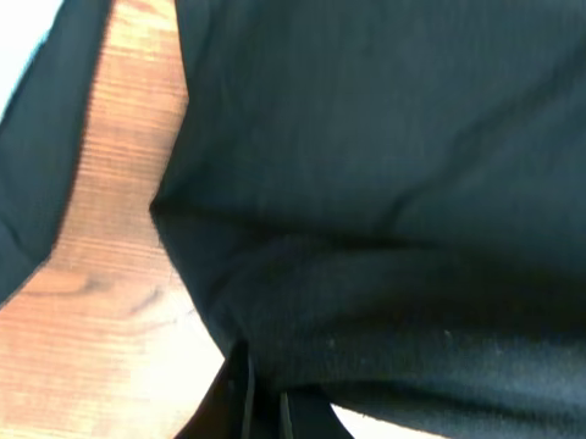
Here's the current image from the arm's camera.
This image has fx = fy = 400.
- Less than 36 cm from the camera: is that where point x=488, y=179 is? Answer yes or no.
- Yes.
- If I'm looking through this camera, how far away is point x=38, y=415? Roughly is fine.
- It's 25 cm away.
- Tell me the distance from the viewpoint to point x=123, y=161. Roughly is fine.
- The depth is 20 cm.
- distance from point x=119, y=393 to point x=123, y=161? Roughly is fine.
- 15 cm or so.
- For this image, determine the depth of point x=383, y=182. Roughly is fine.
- About 21 cm from the camera.
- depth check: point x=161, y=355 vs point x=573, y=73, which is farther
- Farther: point x=161, y=355
